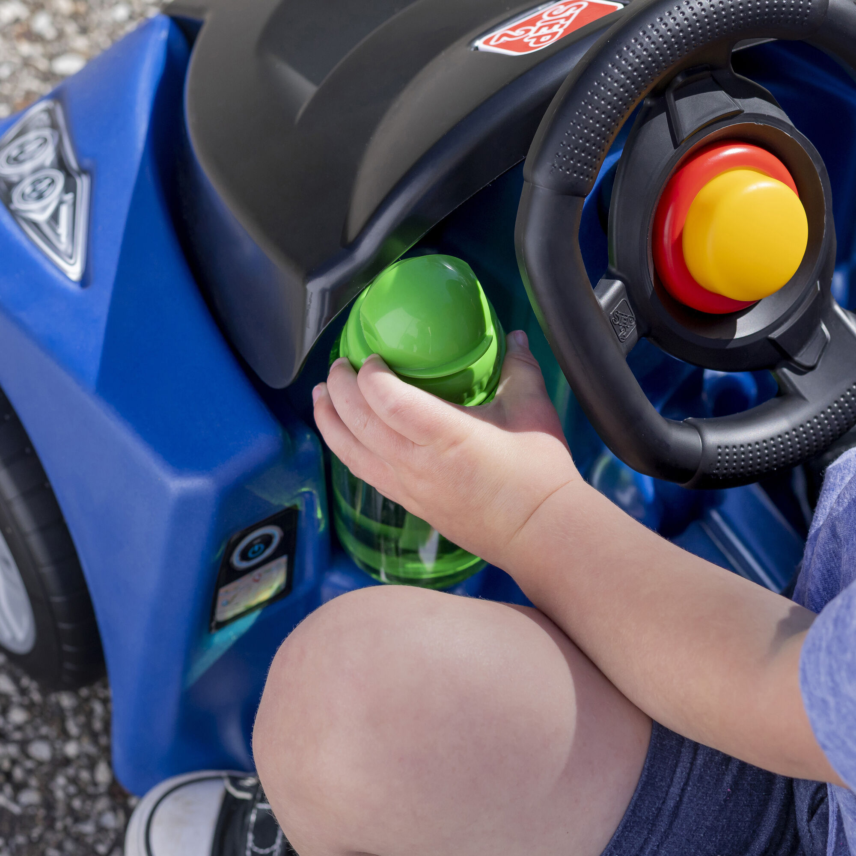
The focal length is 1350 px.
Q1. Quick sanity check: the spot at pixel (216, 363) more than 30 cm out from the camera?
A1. Yes

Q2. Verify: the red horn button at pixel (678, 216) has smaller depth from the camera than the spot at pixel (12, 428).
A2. Yes

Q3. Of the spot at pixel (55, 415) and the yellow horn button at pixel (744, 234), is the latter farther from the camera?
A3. No

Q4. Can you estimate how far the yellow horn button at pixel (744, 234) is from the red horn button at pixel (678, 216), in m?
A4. Roughly 0.029 m in a straight line.

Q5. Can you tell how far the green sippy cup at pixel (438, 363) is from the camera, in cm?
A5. Around 56.1 cm.

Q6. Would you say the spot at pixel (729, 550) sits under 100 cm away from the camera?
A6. Yes

